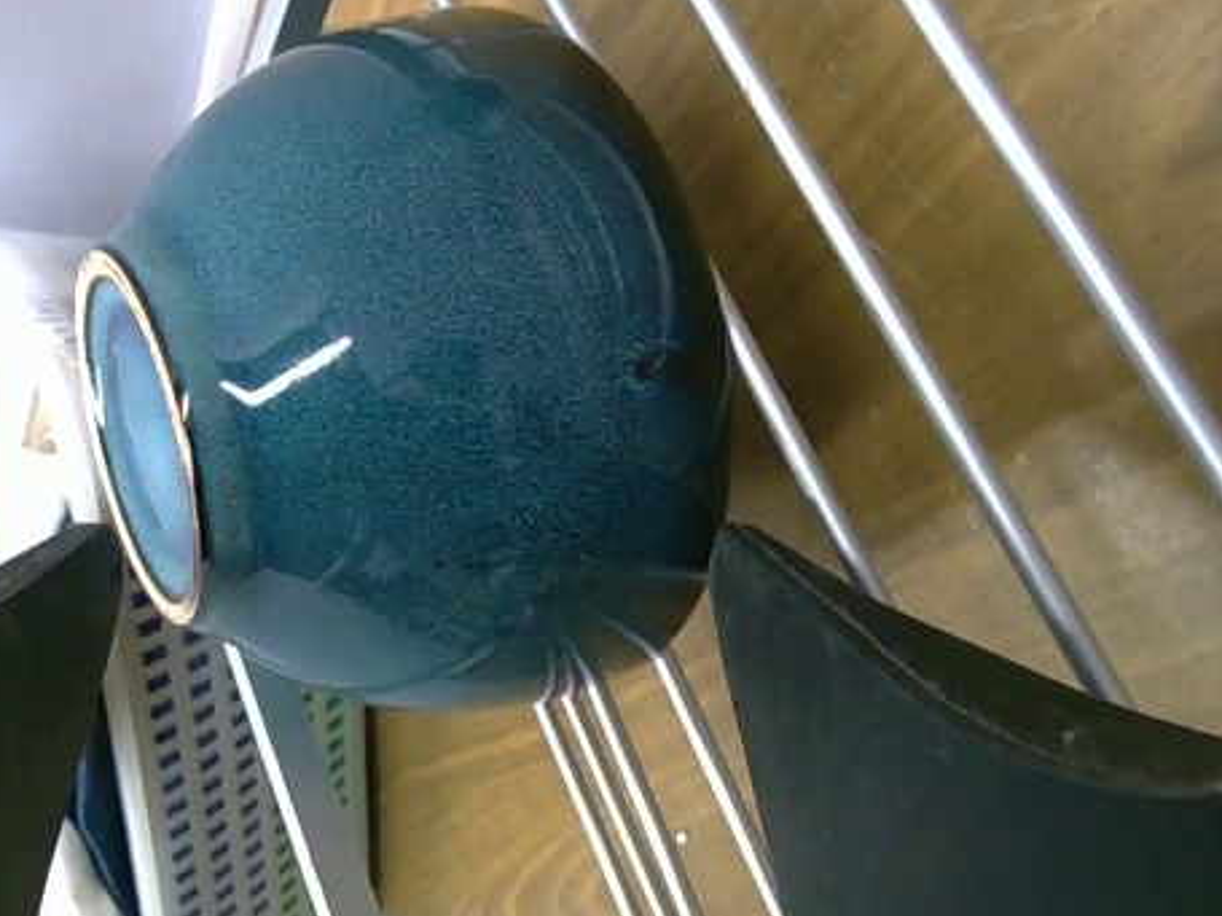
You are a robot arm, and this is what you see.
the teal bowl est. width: 0.099 meters
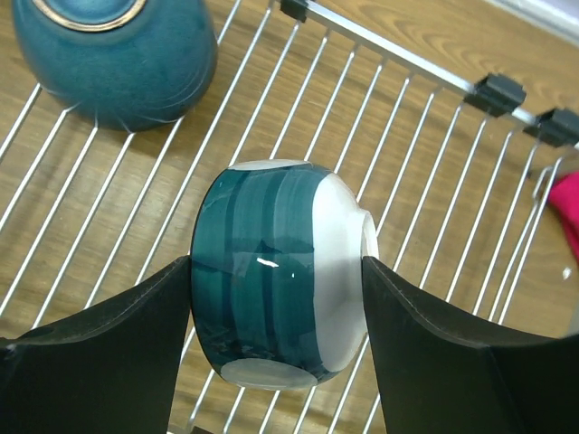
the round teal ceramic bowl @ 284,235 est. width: 0.067 meters
